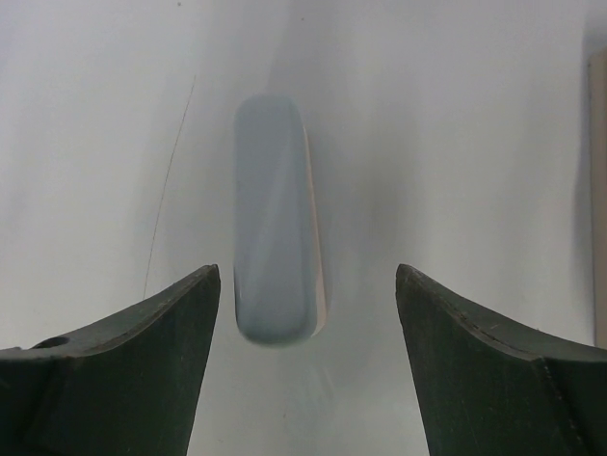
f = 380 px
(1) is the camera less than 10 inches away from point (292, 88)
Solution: Yes
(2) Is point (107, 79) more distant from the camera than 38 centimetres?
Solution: No
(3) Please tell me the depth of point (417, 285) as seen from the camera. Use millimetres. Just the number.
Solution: 117
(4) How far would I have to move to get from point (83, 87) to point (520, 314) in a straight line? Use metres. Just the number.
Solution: 0.279
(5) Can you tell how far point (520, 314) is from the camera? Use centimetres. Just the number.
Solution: 17.2
